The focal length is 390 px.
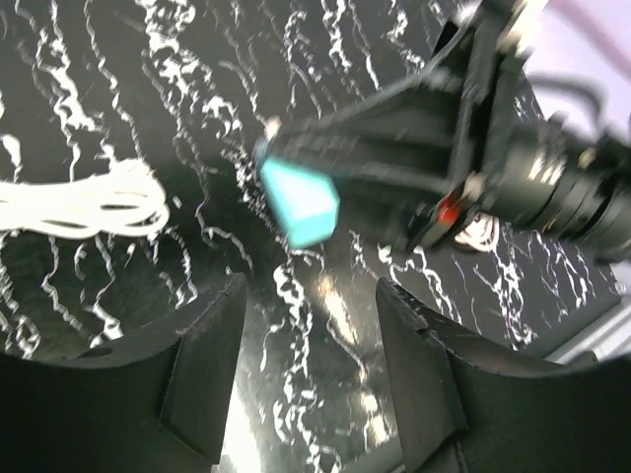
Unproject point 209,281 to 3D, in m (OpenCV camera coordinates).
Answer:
(-0.099, 0.038, 0.354)

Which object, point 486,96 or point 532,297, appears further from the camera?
point 532,297

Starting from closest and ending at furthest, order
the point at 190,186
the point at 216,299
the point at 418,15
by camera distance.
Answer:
1. the point at 216,299
2. the point at 190,186
3. the point at 418,15

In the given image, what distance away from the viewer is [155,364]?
0.224 feet

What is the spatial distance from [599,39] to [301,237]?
0.713m

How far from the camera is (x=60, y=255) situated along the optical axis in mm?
307

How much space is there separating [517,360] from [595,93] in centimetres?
75.7

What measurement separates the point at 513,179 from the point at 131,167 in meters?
0.285

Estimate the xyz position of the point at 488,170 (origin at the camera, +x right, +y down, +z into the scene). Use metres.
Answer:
(0.074, -0.030, 0.164)

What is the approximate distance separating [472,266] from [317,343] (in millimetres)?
246

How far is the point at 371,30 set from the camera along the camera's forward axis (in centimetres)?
53.3

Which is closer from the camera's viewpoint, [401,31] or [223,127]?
[223,127]

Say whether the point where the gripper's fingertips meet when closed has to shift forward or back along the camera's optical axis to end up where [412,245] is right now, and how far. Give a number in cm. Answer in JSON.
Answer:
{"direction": "forward", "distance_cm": 6.3}

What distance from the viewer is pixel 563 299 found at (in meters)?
0.570

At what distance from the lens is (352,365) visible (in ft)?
1.298

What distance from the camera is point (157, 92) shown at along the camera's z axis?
14.84 inches

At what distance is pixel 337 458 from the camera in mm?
365

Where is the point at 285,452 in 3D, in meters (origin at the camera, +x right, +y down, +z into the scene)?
(-0.029, 0.193, 0.346)

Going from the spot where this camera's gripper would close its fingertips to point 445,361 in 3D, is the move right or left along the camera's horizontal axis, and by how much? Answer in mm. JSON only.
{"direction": "right", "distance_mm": 28}

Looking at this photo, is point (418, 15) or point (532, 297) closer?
point (532, 297)

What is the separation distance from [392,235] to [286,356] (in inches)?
8.02

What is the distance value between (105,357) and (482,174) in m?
0.152

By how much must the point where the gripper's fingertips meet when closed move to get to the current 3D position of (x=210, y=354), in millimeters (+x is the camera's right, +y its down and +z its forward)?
(-26, 11, -47)

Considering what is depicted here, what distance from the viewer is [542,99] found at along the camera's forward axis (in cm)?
68.4

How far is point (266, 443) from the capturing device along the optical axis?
34.0 centimetres

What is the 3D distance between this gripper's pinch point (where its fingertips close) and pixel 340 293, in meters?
0.264

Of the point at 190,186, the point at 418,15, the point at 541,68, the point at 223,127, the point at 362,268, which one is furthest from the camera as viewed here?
the point at 541,68
